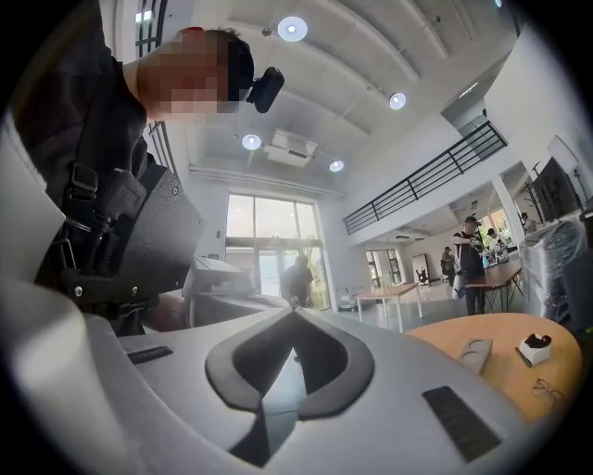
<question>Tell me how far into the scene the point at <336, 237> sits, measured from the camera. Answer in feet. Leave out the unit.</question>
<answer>22</answer>
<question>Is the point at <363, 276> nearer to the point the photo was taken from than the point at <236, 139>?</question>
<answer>no</answer>
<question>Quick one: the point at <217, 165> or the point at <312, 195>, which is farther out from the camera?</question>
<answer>point at <312, 195></answer>
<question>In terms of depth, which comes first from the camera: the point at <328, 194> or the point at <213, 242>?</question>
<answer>point at <213, 242></answer>
